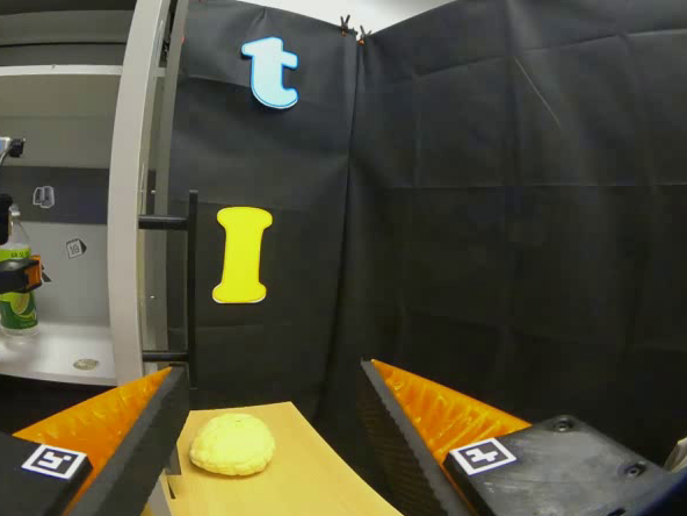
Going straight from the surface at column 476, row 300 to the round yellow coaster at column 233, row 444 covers 25 inches.
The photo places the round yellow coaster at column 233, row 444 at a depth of 23 inches.
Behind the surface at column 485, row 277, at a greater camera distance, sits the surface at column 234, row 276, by 8 inches.
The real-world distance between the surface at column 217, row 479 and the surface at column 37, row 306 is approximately 21 inches.
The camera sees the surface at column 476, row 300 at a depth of 35 inches.
